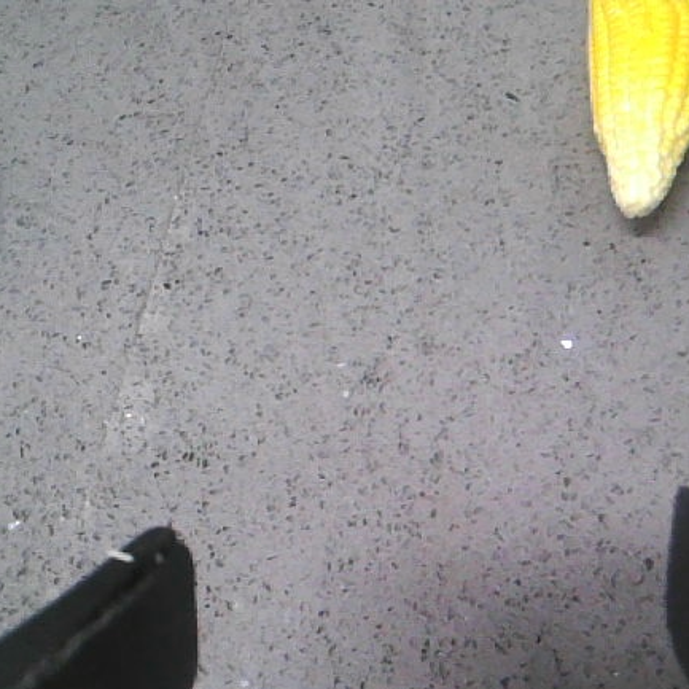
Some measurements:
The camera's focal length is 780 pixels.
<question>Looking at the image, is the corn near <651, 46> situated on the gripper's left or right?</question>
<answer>right</answer>
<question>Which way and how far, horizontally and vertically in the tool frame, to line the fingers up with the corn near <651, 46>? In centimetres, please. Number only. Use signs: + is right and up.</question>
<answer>7.5, 7.8</answer>
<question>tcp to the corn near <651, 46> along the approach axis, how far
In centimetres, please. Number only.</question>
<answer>19.8</answer>
